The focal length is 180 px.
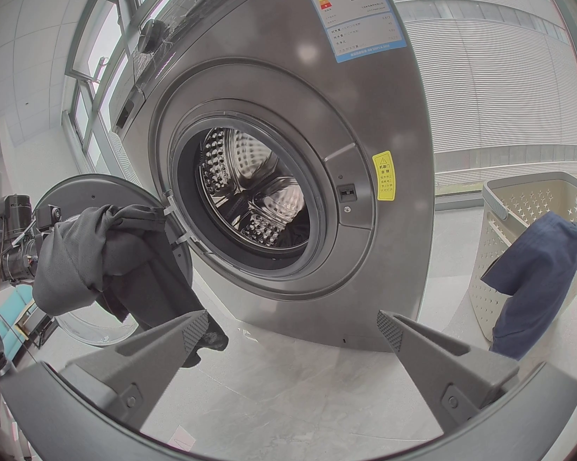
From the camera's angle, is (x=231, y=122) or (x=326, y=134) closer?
(x=326, y=134)

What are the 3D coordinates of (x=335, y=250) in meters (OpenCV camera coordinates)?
(0.070, 0.030, 0.269)

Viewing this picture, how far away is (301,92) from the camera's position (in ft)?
0.52

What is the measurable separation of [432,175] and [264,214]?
56.9 cm

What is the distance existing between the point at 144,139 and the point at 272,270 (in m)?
0.38

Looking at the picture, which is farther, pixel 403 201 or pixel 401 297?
pixel 401 297

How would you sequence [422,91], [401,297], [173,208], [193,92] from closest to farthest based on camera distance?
[422,91], [193,92], [401,297], [173,208]

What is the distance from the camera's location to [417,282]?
23.5 centimetres

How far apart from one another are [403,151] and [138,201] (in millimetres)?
471

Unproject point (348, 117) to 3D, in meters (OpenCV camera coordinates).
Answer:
(0.059, -0.111, 0.155)

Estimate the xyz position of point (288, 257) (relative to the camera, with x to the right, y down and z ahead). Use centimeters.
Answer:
(-0.1, 5.9, 39.4)

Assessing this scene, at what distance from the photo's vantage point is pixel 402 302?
0.27 m

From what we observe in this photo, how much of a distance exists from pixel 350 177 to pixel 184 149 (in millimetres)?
274

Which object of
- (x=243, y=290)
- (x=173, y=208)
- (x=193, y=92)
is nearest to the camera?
(x=193, y=92)

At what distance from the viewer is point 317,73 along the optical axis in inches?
5.44

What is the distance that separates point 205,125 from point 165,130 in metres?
0.11

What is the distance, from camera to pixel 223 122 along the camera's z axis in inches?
8.29

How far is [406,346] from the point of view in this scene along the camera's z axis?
0.224 feet

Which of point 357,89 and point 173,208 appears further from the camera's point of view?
point 173,208

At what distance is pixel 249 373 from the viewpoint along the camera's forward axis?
0.48m

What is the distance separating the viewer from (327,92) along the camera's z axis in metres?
0.15

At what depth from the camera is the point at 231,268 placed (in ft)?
1.43

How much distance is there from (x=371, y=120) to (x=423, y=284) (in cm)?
24.2
